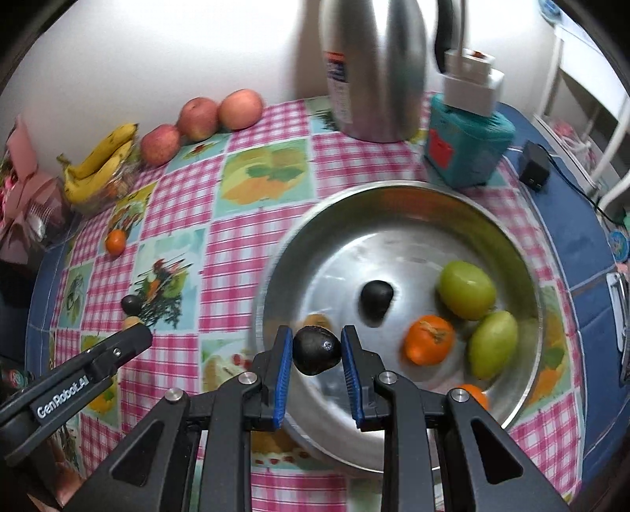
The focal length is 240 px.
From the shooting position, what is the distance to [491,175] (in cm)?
20.6

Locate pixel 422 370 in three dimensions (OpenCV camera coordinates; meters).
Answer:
(0.084, 0.077, 0.162)

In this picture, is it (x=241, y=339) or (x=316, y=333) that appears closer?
(x=316, y=333)

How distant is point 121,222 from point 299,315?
1.094ft

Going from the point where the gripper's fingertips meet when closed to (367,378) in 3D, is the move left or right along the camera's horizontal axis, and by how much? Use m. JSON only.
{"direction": "right", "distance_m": 0.018}

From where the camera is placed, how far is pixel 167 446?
4.2 centimetres

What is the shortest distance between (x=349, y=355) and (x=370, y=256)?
0.126m

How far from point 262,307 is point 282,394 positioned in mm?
99

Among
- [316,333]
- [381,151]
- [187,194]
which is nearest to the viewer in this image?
[316,333]

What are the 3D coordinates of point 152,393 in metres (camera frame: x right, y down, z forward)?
(-0.165, 0.125, 0.182)

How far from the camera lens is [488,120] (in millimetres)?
147

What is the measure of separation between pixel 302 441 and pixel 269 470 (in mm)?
63

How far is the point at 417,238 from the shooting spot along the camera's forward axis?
8.01 inches

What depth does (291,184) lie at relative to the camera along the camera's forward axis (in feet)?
0.830

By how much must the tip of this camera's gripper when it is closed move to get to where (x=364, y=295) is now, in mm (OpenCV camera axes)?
(36, -18, 46)

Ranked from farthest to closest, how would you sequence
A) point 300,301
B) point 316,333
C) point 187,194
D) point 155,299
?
point 187,194 > point 155,299 > point 300,301 > point 316,333

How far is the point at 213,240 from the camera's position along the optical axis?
0.792 ft

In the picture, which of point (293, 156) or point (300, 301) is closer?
point (300, 301)

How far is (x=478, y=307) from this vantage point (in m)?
0.141

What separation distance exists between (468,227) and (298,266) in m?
0.156

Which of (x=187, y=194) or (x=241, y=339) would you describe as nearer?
(x=241, y=339)

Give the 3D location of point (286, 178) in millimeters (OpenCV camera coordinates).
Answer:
(-32, -105, 259)

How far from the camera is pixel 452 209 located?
185mm

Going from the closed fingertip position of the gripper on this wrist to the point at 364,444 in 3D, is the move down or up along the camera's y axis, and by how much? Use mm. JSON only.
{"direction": "down", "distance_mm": 85}

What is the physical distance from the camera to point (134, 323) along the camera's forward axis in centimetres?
13.3

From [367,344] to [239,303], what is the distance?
11.6 cm

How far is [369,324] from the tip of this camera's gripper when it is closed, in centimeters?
6.9
